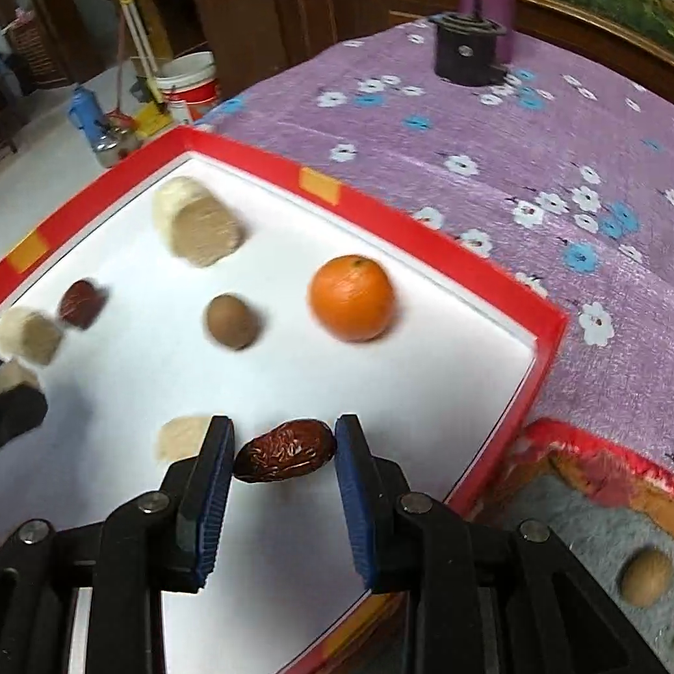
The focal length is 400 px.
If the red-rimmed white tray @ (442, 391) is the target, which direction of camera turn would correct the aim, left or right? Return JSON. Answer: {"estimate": "right"}
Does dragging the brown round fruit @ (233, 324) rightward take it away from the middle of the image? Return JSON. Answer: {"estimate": "no"}
